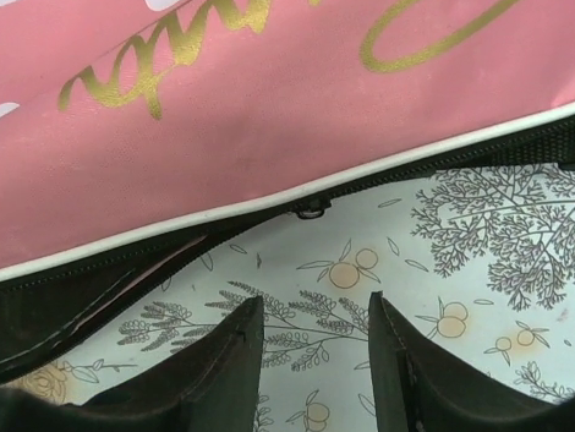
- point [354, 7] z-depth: 11.2 centimetres
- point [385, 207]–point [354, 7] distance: 8.7 centimetres
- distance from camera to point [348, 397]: 19.4 centimetres
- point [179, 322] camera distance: 19.7 centimetres
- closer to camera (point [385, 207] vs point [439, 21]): point [439, 21]
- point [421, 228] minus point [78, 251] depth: 5.4 centimetres
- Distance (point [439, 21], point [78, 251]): 10.7 centimetres
